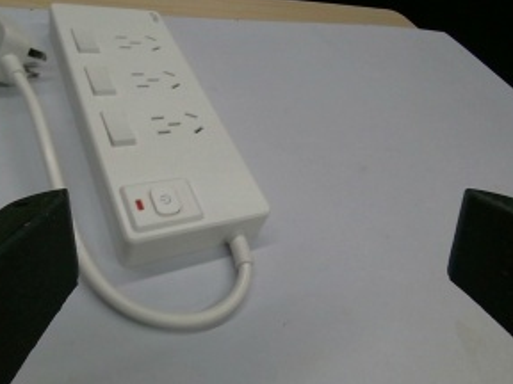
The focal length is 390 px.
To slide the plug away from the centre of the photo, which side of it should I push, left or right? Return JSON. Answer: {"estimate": "right"}
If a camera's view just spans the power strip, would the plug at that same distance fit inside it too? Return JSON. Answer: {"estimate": "yes"}
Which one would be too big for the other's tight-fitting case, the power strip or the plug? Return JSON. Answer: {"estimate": "the power strip"}
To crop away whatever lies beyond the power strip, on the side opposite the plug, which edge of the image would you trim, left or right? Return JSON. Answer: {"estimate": "right"}
